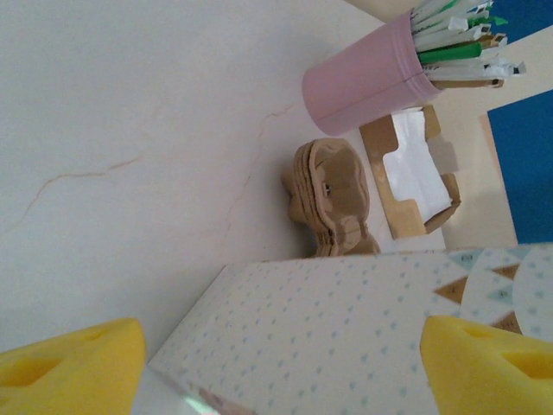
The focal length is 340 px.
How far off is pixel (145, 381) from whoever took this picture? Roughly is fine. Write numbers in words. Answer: Twenty-six centimetres.
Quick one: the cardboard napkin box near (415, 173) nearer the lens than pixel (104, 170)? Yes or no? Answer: No.
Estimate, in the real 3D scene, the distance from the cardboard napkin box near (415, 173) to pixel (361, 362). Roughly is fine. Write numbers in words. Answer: Fifty-three centimetres.
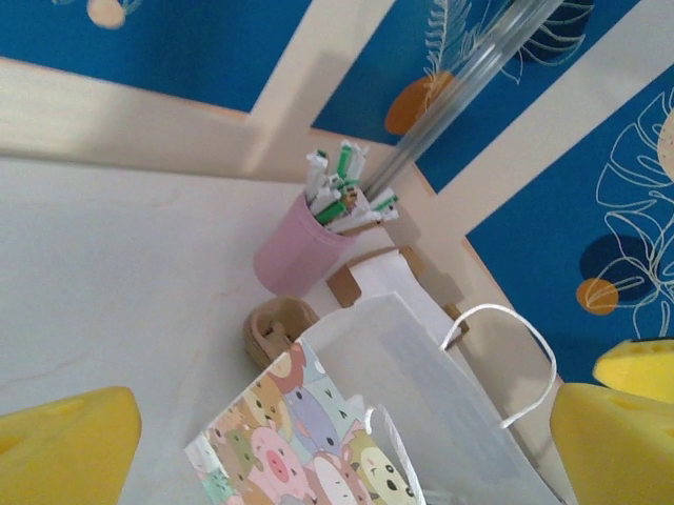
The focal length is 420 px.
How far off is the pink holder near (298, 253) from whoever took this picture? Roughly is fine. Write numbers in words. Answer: Fifty-eight centimetres.
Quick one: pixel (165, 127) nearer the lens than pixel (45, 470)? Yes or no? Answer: No.
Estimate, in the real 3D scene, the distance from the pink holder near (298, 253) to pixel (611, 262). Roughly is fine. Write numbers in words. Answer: Fifty-one centimetres.
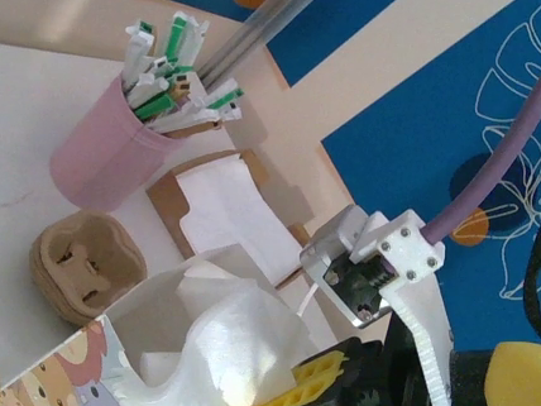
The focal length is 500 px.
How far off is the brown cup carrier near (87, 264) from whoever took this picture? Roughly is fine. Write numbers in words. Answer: Fifty-one centimetres.
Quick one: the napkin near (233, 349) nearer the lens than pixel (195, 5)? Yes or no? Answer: Yes.
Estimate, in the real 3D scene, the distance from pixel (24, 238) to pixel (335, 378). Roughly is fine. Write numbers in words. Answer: Forty centimetres.
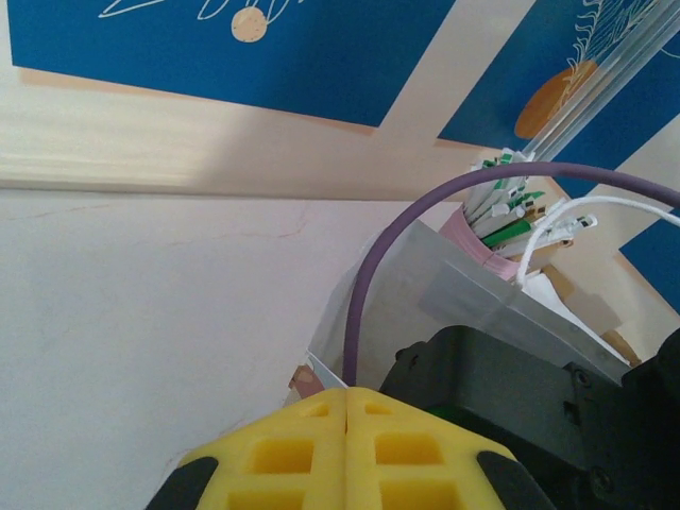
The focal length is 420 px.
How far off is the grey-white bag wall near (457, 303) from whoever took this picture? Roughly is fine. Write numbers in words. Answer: Twenty-three centimetres.
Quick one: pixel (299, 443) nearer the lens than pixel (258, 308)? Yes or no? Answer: Yes.
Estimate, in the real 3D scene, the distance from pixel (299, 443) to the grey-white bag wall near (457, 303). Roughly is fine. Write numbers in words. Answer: Seventeen centimetres.
